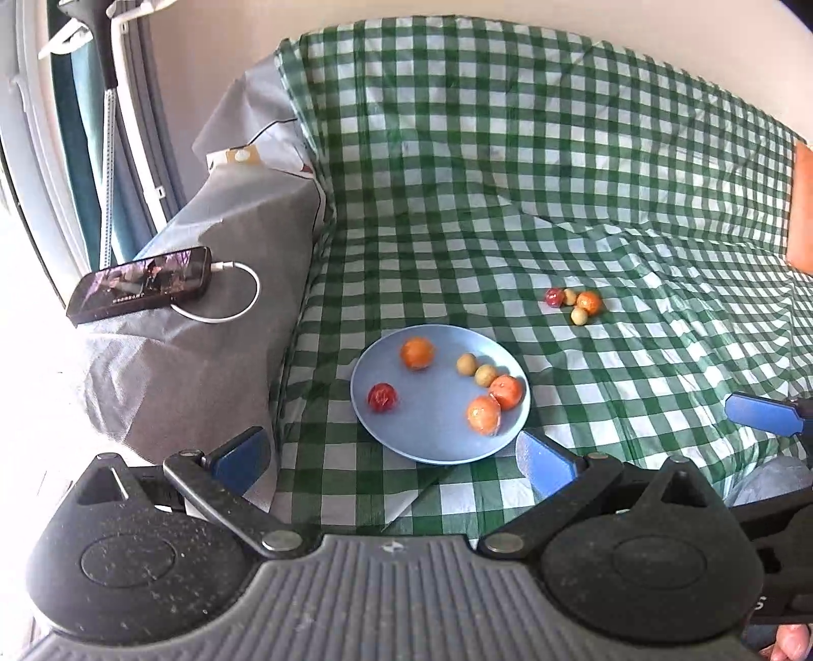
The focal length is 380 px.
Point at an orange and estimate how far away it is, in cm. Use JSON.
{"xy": [416, 352], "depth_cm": 43.4}
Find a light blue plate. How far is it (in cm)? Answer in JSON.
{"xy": [427, 427], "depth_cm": 38.7}
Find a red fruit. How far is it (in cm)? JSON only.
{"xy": [382, 398], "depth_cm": 38.8}
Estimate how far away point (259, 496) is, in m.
0.283
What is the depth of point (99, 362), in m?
0.236
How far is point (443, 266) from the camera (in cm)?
61.4
